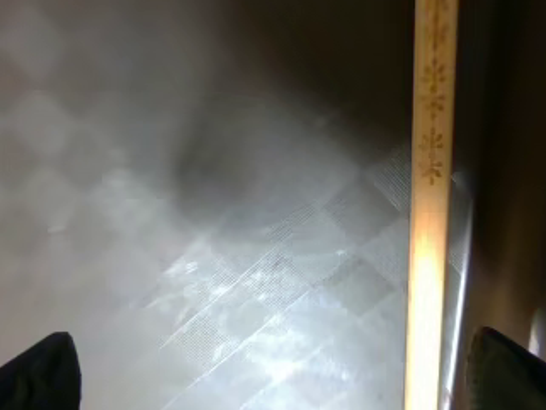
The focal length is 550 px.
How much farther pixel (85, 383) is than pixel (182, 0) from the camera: 34mm.
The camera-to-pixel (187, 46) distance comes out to 114mm.
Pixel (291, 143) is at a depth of 118mm.
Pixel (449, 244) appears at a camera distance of 121mm.
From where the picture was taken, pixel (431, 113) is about 112mm away.
